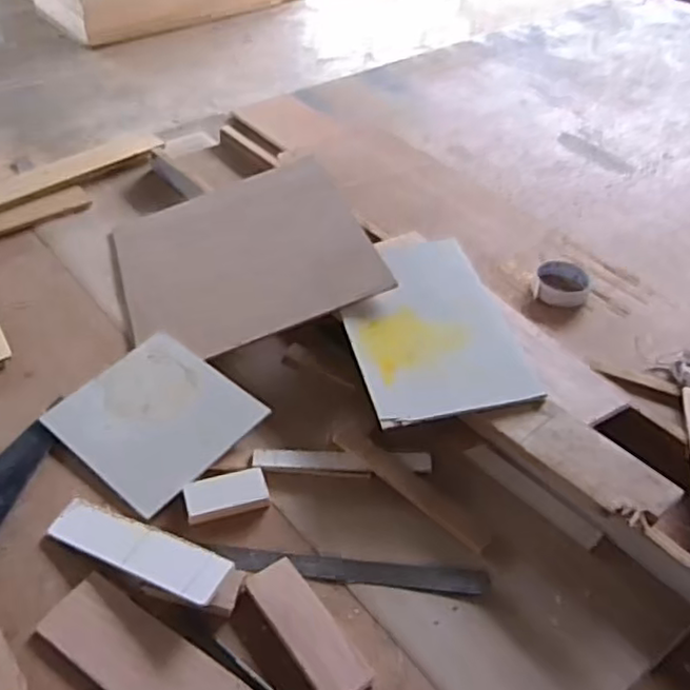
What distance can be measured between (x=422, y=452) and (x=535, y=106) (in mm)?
1165

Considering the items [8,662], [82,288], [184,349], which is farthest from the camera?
[82,288]

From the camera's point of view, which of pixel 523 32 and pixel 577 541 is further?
pixel 523 32

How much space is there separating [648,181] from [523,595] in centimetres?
107.3

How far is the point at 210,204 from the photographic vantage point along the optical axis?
116.8cm

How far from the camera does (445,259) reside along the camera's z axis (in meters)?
1.01

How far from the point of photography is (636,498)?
29.07 inches

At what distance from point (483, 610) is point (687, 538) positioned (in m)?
0.25

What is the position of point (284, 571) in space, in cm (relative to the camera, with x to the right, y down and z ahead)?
(-6.2, 22.9, 68.6)

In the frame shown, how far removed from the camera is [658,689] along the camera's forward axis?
2.174 feet

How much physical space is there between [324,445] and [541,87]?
1316mm

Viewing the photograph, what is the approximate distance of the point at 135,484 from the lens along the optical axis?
76.8cm

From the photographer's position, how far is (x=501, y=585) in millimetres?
720

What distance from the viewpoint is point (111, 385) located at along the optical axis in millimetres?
856

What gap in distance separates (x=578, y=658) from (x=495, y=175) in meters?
0.95

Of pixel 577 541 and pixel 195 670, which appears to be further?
pixel 577 541

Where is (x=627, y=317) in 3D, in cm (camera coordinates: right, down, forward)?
(40.3, -3.5, 105.0)

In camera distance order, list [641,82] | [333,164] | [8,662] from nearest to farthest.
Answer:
[8,662] → [333,164] → [641,82]

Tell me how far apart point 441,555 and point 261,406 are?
0.888 feet

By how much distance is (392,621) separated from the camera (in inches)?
26.77

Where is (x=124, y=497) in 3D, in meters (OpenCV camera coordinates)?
(-0.248, 0.172, 0.754)

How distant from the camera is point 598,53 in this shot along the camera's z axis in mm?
2053

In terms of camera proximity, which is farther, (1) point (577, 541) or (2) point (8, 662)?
(1) point (577, 541)
